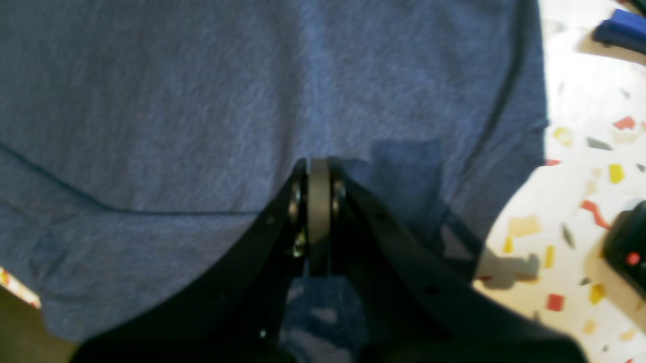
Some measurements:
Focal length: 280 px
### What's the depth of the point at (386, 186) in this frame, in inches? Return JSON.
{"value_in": 6.7}

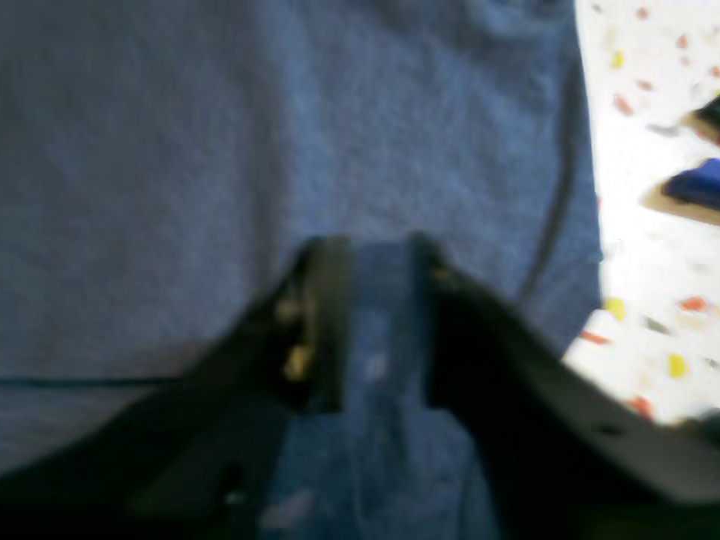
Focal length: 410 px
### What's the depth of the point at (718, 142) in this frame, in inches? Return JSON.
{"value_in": 8.4}

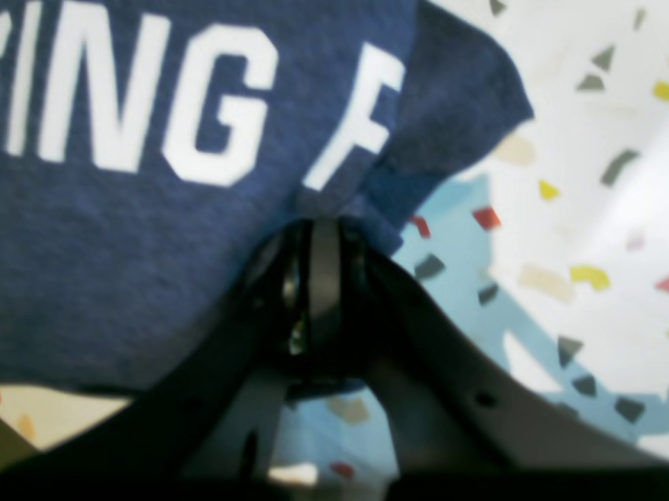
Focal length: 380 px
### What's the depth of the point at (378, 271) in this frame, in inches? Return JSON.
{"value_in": 3.6}

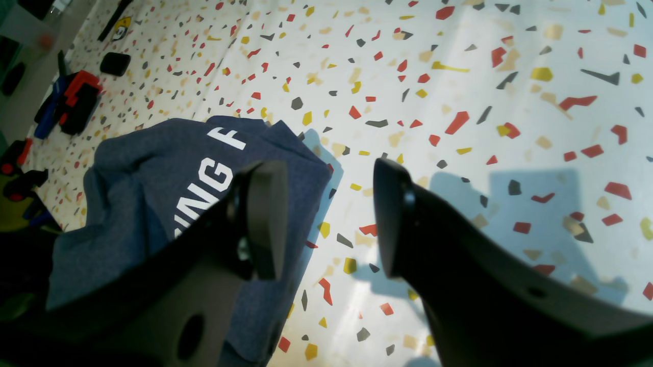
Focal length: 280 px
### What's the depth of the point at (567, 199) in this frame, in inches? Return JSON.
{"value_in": 7.1}

